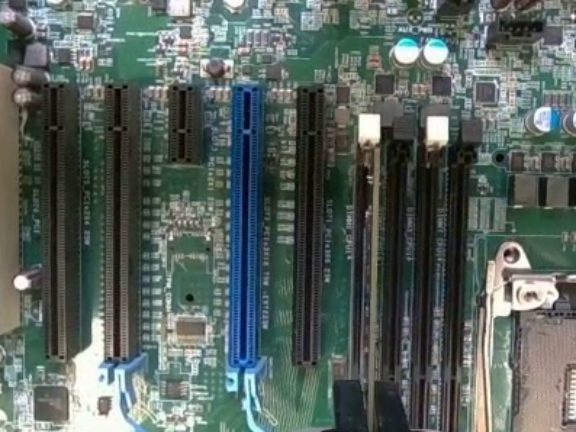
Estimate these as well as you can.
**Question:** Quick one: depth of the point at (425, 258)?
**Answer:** 18.6 cm

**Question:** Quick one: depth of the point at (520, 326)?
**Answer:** 18.5 cm

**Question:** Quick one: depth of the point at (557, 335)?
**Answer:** 18.5 cm

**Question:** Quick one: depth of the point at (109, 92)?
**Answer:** 18.5 cm

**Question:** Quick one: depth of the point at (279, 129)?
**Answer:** 19.1 cm

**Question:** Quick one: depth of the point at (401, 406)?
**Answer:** 13.0 cm

